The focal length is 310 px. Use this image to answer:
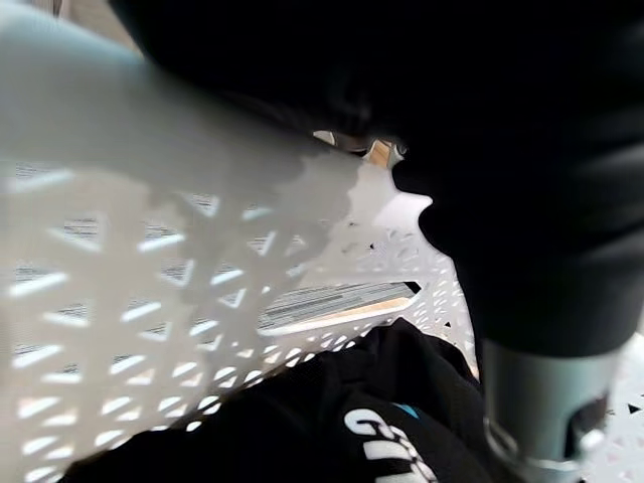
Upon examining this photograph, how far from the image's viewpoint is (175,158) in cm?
6.2

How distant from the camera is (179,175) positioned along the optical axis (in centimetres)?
6.3

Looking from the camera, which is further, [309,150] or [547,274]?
[309,150]

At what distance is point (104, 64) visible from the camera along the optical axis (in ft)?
0.160

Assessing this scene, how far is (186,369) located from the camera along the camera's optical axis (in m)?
0.088

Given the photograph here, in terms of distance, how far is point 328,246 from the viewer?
10.7cm

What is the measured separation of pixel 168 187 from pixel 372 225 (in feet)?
0.243

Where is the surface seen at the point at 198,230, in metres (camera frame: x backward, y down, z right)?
(-0.071, -0.006, -0.029)

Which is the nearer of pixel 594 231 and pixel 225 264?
pixel 594 231

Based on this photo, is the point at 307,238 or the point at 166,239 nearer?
the point at 166,239

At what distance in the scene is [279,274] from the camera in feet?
0.322

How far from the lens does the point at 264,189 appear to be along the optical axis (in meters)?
0.078

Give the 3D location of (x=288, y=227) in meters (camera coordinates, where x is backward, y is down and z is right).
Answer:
(-0.091, -0.009, -0.012)

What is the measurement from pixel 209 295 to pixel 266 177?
0.109ft

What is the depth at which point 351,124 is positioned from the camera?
7.1 cm

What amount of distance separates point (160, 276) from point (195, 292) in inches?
0.45
